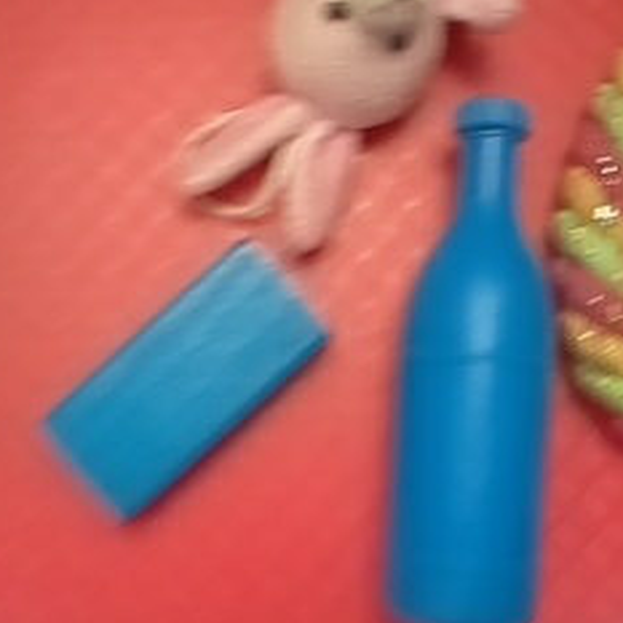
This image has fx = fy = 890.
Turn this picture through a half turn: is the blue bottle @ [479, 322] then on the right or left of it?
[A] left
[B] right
[A] left
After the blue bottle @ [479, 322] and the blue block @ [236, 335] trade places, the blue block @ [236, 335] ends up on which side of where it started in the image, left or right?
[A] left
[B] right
[B] right
